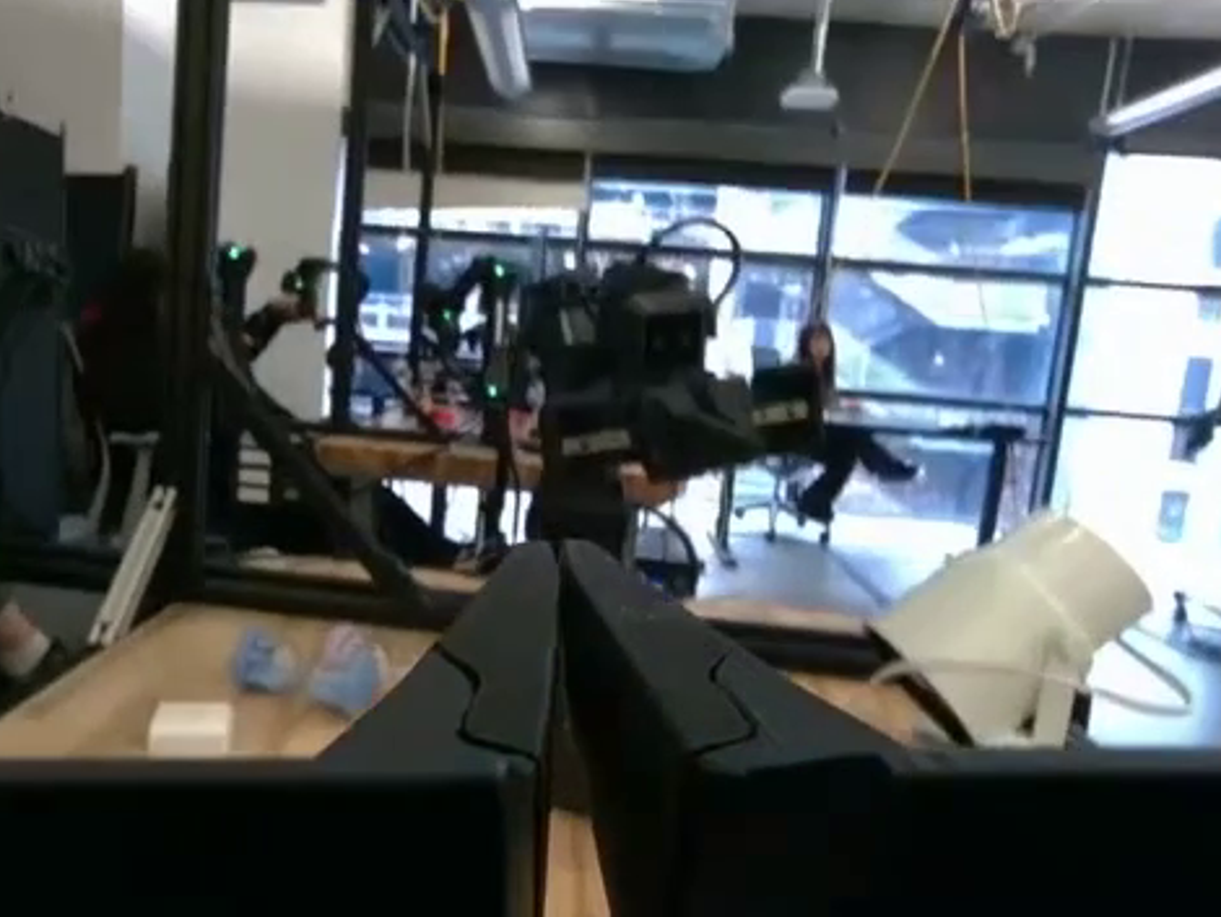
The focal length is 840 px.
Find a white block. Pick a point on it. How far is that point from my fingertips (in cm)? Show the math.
Where the fingertips would meet: pixel (573, 583), depth ≈ 10.9 cm
White block: pixel (188, 723), depth ≈ 50.7 cm
Ahead = object depth − fingertip depth = 50.7 − 10.9 = 39.8 cm
Right of the fingertips ≈ -19.4 cm
Down from the fingertips ≈ 15.3 cm
Straight-line distance = √(ahead² + right² + down²) = √(39.8² + (-19.4)² + 15.3²) = 46.8 cm
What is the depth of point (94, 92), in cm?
365.5
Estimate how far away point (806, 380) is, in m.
0.55
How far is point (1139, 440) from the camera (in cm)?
413.3
